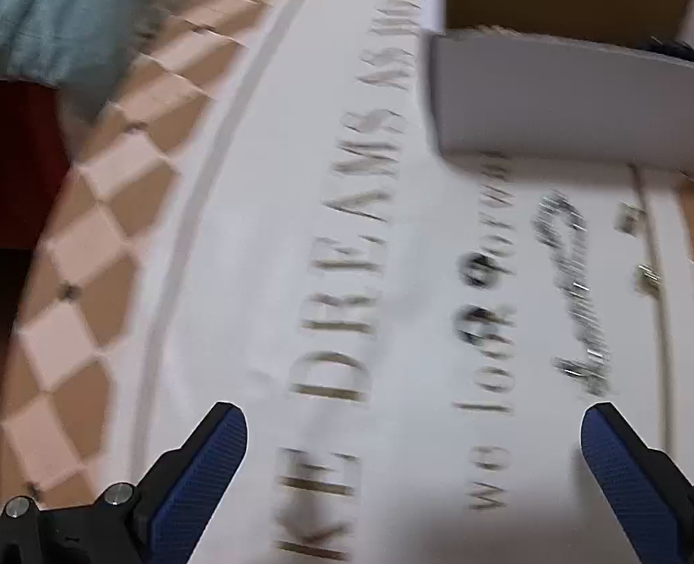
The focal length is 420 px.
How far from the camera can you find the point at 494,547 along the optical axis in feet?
0.40

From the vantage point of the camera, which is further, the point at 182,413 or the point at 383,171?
the point at 383,171

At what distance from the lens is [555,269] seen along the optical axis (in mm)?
158

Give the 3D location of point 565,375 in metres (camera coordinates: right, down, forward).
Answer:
(0.083, 0.037, 0.141)

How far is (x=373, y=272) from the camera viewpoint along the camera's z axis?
0.17 metres

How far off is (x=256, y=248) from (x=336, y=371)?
70 millimetres

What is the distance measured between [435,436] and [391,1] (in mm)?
294

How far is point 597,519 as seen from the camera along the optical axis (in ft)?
0.38

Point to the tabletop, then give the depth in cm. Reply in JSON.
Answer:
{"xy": [91, 232], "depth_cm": 22.4}

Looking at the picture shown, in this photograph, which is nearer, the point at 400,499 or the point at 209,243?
the point at 400,499

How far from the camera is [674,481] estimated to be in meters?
0.06

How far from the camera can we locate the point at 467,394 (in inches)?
5.77

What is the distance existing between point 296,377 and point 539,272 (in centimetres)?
10.9

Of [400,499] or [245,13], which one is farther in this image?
[245,13]

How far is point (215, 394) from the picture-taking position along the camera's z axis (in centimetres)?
16.7

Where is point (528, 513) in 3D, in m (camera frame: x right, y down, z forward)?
(0.063, 0.085, 0.124)

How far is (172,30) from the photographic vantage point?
313mm

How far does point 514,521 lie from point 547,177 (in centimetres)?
15.2
